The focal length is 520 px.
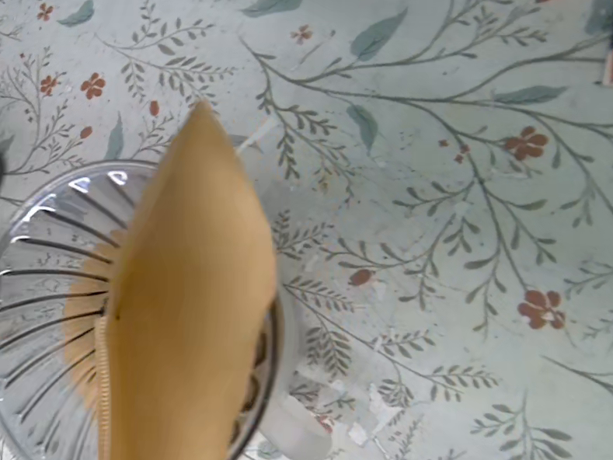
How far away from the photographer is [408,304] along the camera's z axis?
1.015ft

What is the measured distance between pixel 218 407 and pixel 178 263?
1.43 inches

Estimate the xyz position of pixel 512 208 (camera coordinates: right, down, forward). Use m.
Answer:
(0.092, -0.007, 0.314)

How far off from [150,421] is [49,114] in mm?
285

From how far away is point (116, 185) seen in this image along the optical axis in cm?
17.4

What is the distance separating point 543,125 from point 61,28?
28.6 cm

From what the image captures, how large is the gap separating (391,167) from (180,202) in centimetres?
20.4

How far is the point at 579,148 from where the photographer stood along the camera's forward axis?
1.040 ft

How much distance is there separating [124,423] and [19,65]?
32.0 centimetres

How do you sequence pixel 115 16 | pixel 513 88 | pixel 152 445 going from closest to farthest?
pixel 152 445
pixel 513 88
pixel 115 16

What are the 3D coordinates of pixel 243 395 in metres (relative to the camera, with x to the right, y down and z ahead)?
(-0.016, 0.040, 0.135)

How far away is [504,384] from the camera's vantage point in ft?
0.989

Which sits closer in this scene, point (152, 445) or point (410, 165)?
point (152, 445)

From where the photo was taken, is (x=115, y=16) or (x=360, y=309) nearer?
(x=360, y=309)

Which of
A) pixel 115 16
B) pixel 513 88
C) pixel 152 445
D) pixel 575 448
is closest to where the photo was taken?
pixel 152 445

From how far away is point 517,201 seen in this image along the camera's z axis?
0.315 m

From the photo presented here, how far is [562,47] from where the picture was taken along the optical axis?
1.065ft

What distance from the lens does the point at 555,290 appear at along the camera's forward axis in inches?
12.10

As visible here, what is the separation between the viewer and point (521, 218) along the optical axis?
31.3 centimetres

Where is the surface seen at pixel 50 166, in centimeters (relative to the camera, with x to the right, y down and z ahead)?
(-17.2, -4.5, 33.5)

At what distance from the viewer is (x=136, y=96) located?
1.107ft

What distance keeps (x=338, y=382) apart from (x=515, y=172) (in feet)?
0.423

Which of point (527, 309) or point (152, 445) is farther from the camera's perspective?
point (527, 309)
